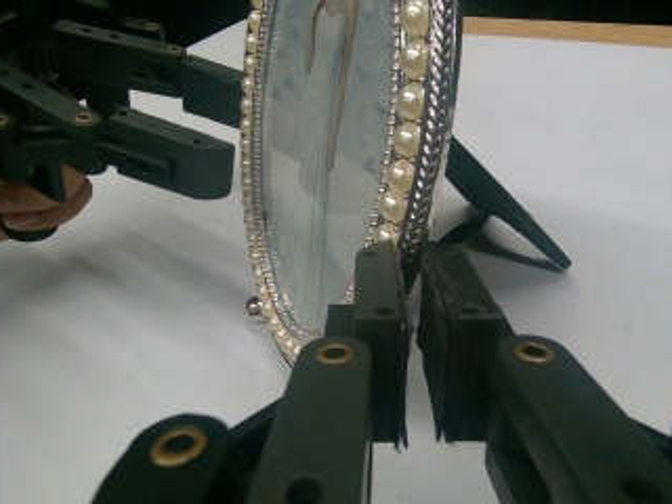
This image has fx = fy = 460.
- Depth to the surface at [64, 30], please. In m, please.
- 0.188 metres.
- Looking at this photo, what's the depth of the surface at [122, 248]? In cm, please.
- 27.7 centimetres.
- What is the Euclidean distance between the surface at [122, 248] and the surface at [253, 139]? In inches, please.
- 5.3 inches.
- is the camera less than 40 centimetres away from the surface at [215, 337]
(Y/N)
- Y.
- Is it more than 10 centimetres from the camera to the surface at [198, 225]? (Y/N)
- Y.
